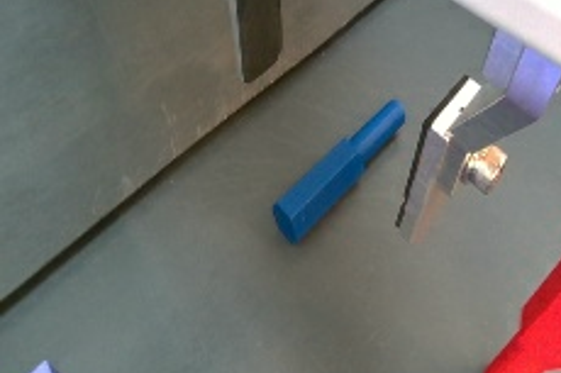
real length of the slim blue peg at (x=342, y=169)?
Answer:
~10.0 centimetres
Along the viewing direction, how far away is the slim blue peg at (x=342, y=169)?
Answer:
~22.1 centimetres
